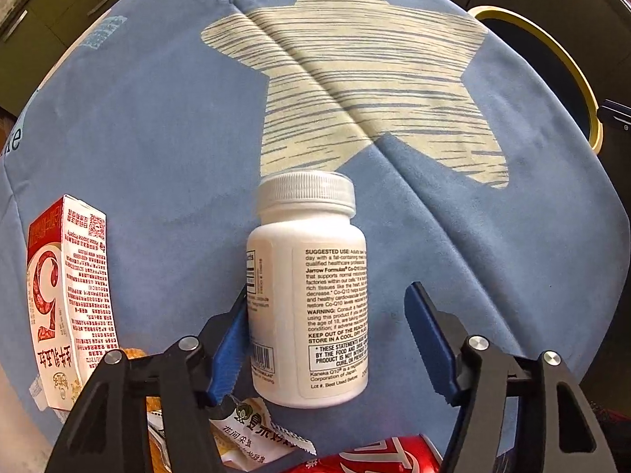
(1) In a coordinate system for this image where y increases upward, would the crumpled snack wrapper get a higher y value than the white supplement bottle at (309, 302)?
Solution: No.
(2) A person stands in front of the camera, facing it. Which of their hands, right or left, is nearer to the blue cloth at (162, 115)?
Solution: Right.
